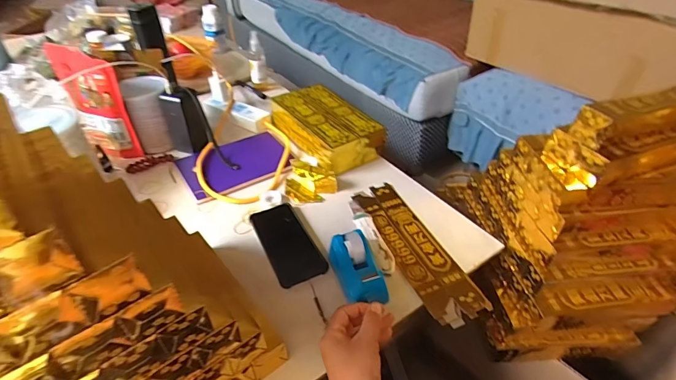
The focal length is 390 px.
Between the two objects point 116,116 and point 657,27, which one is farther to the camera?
point 657,27

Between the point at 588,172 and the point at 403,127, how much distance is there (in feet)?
3.385

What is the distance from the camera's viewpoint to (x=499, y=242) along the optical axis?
0.636 metres

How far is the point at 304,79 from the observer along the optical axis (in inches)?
76.27

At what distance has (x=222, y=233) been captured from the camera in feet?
2.134

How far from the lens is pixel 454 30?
5.045ft

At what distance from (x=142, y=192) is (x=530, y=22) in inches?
45.75

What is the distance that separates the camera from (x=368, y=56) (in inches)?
60.12

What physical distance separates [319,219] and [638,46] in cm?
90.6

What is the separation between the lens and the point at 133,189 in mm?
740

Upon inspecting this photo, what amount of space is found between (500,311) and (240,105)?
0.709 m

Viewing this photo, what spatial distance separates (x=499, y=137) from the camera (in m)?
1.267

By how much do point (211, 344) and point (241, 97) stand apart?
80.2cm

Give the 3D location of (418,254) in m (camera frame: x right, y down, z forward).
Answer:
(0.127, 0.102, 0.610)

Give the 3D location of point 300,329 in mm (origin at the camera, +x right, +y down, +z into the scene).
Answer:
(-49, 184, 511)

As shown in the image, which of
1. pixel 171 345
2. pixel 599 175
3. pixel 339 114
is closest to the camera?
pixel 171 345

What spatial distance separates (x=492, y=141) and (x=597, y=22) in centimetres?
42.5

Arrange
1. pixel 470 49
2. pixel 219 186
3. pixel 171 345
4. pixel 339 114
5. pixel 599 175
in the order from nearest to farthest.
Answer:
1. pixel 171 345
2. pixel 599 175
3. pixel 219 186
4. pixel 339 114
5. pixel 470 49

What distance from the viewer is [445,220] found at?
669mm

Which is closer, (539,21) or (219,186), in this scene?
(219,186)

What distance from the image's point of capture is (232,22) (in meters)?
2.566

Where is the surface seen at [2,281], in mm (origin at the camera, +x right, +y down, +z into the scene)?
(-194, 53, 225)
